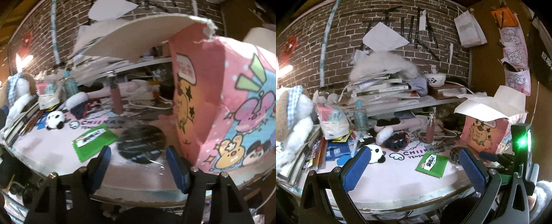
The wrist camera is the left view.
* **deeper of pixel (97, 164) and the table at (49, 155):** The table at (49, 155)
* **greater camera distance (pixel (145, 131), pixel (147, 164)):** Pixel (145, 131)
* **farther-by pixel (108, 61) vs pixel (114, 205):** 24.8 centimeters
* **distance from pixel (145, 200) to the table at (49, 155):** 19.1 centimeters
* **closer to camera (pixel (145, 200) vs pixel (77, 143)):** Pixel (145, 200)
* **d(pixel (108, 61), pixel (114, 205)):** 38.7 centimeters
